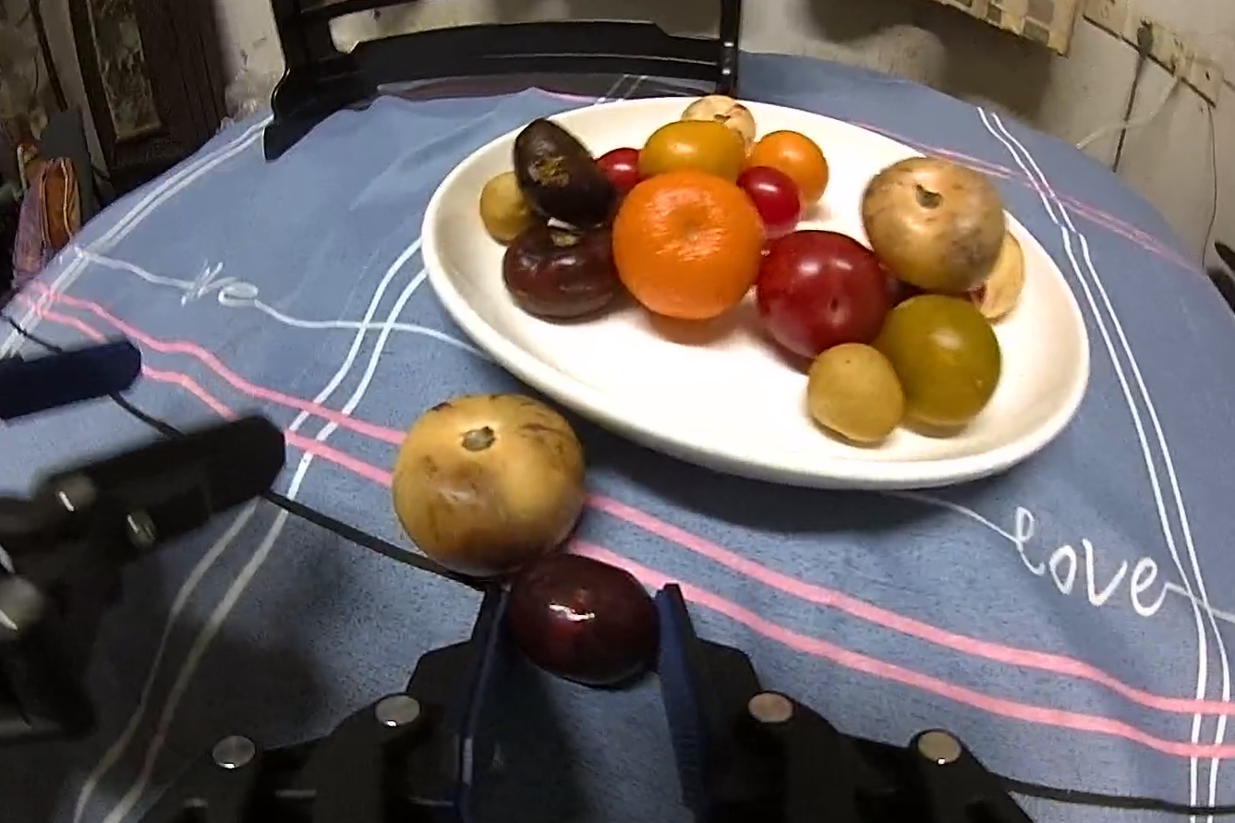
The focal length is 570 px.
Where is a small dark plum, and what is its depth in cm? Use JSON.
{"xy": [586, 633], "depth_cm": 10.6}
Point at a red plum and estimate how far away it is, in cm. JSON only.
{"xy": [821, 289], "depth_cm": 14.5}
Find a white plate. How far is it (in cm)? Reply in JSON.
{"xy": [687, 446], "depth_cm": 11.6}
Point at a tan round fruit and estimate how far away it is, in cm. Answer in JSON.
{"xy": [489, 483], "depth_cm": 11.9}
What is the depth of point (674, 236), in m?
0.147
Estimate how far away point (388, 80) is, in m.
0.363
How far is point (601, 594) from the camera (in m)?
0.109
